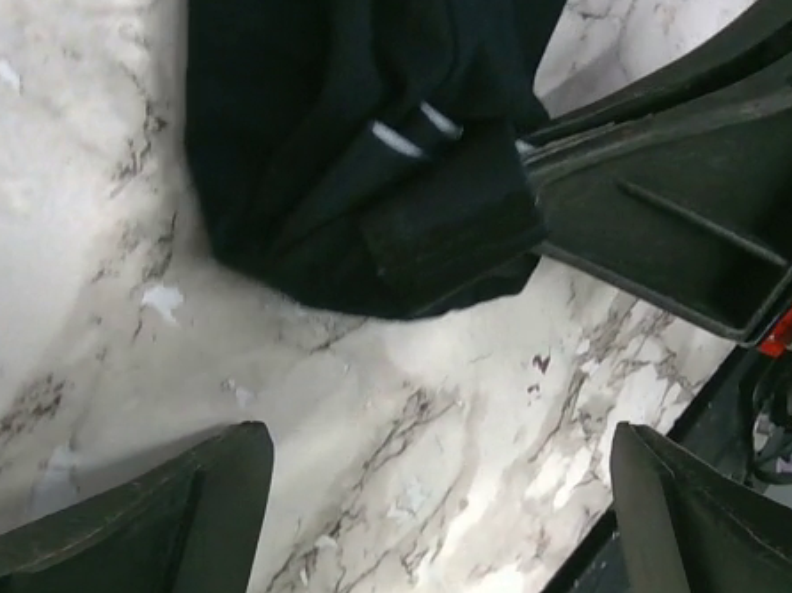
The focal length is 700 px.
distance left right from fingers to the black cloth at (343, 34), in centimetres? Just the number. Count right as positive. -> -1.5
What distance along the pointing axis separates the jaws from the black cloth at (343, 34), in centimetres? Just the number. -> 3.9
